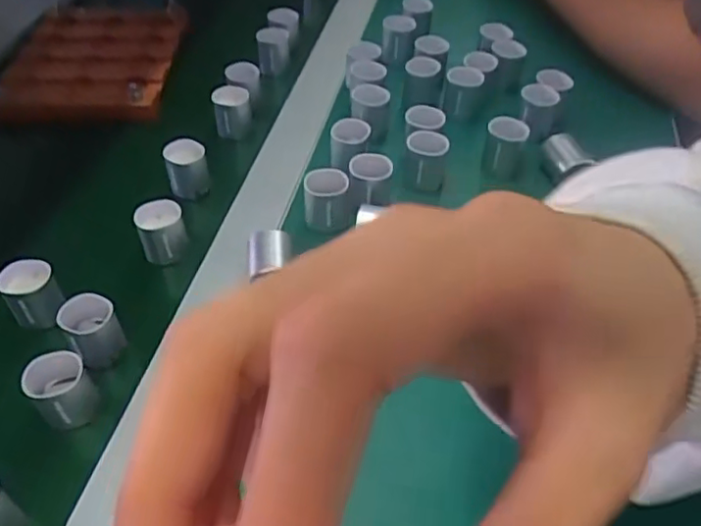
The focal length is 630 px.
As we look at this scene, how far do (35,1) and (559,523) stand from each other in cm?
159.3

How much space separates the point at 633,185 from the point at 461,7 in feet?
1.996

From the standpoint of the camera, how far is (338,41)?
0.563 metres

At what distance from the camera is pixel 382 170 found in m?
0.441

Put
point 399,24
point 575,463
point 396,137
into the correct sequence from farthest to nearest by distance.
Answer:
point 399,24
point 396,137
point 575,463

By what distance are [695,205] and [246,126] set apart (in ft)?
1.369

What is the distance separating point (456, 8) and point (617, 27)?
0.661 ft

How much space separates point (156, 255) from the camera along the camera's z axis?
0.430 metres

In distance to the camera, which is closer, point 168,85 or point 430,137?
point 430,137

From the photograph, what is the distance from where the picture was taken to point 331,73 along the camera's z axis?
59.6cm

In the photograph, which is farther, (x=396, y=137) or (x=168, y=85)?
(x=168, y=85)

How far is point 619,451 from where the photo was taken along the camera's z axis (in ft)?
0.397

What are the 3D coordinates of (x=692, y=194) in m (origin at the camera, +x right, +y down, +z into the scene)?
(0.103, -0.020, 0.189)

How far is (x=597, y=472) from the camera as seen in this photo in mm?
119

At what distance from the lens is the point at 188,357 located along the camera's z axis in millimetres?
109

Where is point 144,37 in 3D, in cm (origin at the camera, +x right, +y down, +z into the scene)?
(-20.9, -22.8, 63.7)

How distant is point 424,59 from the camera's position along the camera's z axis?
533mm

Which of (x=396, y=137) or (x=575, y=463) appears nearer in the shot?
(x=575, y=463)

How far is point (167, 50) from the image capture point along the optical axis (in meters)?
0.618

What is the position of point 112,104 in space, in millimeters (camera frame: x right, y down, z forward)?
(-210, -140, 554)

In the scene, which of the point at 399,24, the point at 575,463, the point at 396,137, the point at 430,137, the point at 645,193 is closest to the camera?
the point at 575,463

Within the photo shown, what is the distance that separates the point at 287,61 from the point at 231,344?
21.78 inches

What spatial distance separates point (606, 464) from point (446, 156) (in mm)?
360
